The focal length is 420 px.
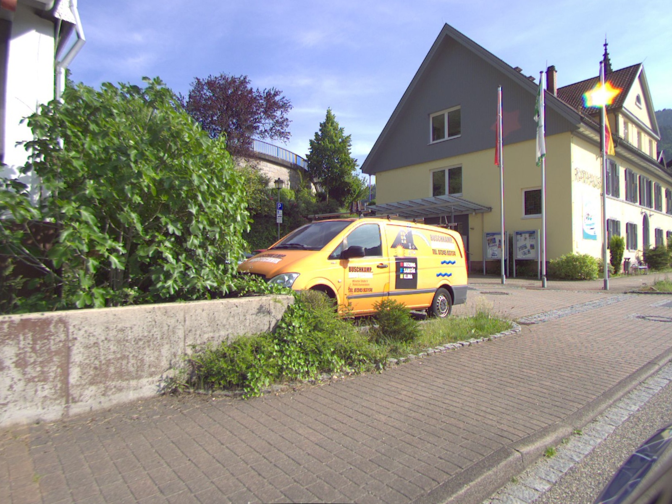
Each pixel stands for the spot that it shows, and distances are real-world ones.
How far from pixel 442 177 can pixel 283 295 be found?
2372 cm

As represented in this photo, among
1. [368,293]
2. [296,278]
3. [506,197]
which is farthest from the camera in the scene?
[506,197]

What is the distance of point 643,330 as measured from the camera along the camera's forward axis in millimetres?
7767

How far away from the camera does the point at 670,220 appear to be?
33031 mm

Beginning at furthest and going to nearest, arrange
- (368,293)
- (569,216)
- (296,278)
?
(569,216), (368,293), (296,278)

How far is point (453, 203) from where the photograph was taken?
20935mm

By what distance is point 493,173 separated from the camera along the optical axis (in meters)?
22.6

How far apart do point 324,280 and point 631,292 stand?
12788 mm

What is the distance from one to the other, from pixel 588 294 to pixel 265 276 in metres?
11.6

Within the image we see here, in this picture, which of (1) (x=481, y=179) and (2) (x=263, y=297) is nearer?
(2) (x=263, y=297)

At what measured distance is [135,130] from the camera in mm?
4257

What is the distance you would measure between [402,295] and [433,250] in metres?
1.21

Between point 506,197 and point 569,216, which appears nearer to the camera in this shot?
point 569,216

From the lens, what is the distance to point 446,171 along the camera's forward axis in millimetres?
24712

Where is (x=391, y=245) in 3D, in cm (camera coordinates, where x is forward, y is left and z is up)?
(736, -96, 11)

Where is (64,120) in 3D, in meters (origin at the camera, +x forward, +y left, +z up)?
(4.35, 2.95, 1.37)

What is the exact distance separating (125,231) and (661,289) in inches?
650

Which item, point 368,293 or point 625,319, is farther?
point 625,319

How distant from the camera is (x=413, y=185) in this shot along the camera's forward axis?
26383 millimetres

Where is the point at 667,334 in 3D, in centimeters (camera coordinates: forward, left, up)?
(748, -564, -136)

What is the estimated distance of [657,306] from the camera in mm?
10815

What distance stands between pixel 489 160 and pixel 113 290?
21.6 meters

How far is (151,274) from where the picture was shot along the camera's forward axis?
4446mm
